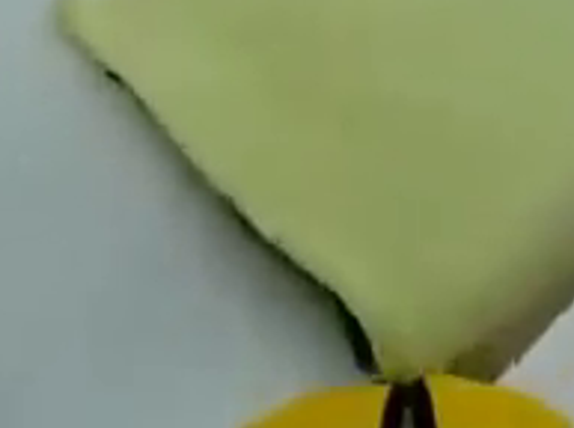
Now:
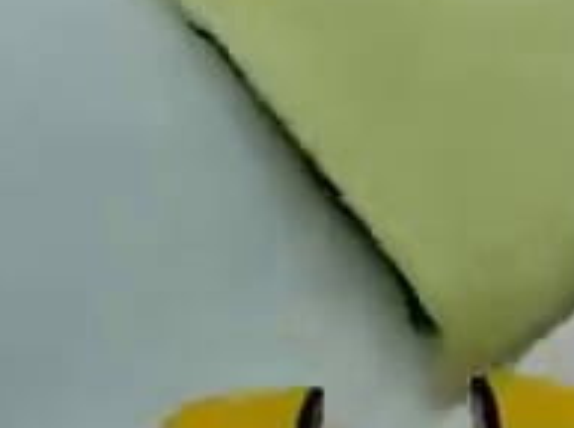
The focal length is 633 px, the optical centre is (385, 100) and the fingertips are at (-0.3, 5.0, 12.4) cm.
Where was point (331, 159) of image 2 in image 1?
[244, 189]
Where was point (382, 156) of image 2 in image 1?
[302, 177]
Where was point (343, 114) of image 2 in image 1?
[257, 139]
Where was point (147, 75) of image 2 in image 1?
[65, 128]
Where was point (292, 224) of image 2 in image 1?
[222, 260]
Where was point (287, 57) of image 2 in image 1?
[198, 89]
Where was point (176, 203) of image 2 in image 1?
[97, 260]
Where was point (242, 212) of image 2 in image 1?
[169, 255]
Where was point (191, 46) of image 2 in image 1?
[105, 91]
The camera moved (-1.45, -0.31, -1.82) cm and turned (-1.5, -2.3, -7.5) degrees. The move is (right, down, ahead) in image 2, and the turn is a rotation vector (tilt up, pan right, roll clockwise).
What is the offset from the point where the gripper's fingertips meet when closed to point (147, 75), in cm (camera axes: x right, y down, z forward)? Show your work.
Same point in image 1: (65, 128)
Lens distortion: too large to triangulate
Depth: about 21.8 cm
Right of the camera: about -8.7 cm
Down from the camera: about -0.9 cm
From the fingertips = (right, down, depth) - fingertips = (-8.7, -0.9, 21.8) - (-0.3, 5.0, 12.4) = (-8.4, -5.9, 9.4) cm
Between the fingers? no
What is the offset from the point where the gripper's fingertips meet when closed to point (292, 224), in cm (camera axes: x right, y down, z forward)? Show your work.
Same point in image 1: (222, 260)
Lens distortion: too large to triangulate
Depth: about 18.1 cm
Right of the camera = (x - centre x) * depth / focal length = (292 - 385) * 18.1 / 633 = -2.7 cm
Down from the camera = (y - centre y) * depth / focal length = (224 - 100) * 18.1 / 633 = 3.5 cm
From the fingertips = (right, down, depth) - fingertips = (-2.7, 3.5, 18.1) - (-0.3, 5.0, 12.4) = (-2.4, -1.5, 5.7) cm
Between the fingers? no
